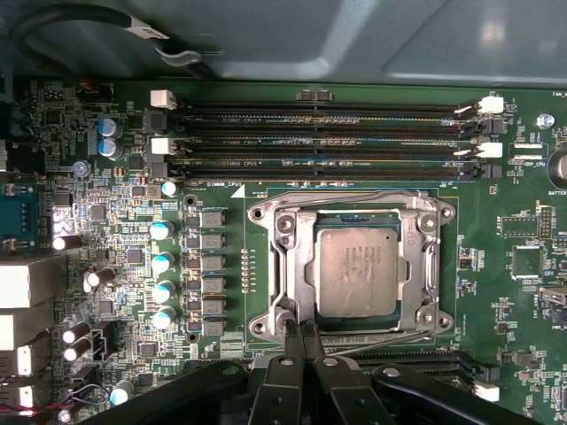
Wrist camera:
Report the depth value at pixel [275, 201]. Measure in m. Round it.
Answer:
0.17 m
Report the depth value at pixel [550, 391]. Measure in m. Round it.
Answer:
0.19 m
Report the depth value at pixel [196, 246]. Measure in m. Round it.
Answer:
0.17 m
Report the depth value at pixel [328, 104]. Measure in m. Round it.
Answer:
0.17 m
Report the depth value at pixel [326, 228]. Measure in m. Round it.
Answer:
0.17 m
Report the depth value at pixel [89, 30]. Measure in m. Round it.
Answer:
0.12 m
